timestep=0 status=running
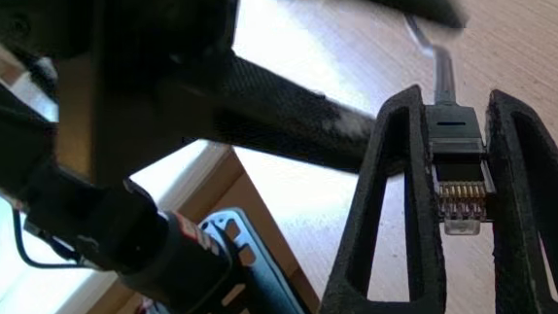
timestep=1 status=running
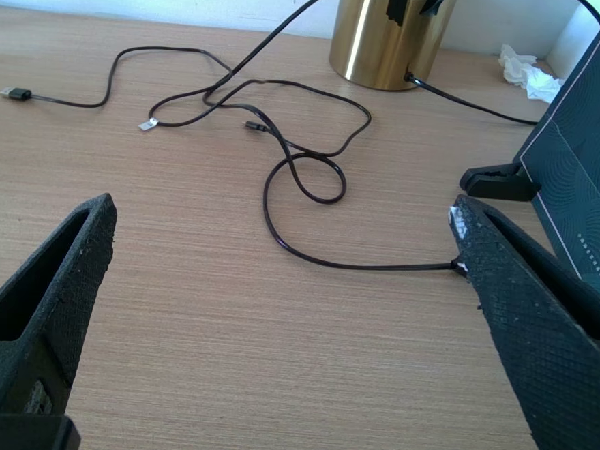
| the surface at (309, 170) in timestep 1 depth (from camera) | 414 mm |
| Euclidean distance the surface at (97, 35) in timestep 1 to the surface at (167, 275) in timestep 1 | 372 mm |
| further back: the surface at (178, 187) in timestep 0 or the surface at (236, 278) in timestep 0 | the surface at (178, 187) in timestep 0 |
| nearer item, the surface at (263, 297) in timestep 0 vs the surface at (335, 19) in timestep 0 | the surface at (263, 297) in timestep 0 |
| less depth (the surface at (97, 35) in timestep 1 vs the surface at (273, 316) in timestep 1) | the surface at (273, 316) in timestep 1 |
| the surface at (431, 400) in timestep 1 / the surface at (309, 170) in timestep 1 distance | 216 mm |
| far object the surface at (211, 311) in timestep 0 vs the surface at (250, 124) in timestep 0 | the surface at (211, 311) in timestep 0 |
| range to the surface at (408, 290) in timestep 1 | 344 mm |
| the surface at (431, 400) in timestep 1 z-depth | 291 mm |
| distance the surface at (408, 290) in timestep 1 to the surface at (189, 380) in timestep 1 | 173 mm |
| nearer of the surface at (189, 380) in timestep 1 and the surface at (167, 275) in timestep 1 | the surface at (189, 380) in timestep 1 |
